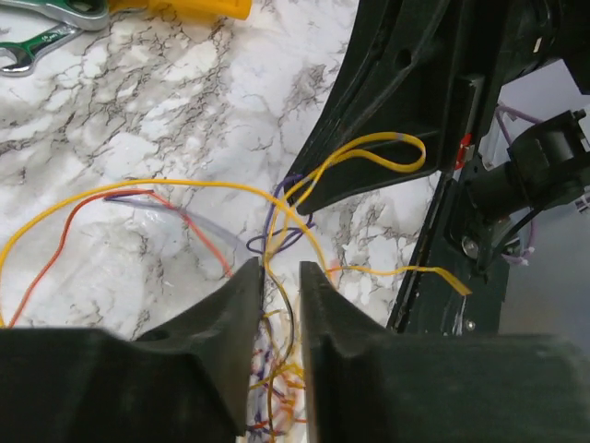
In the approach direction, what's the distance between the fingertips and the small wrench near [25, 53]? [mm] 172mm ahead.
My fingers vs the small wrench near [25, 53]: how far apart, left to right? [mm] It's 184mm to the left.
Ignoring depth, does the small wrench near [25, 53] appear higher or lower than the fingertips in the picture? In the picture, the small wrench near [25, 53] appears higher than the fingertips.
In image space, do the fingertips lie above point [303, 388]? Yes.
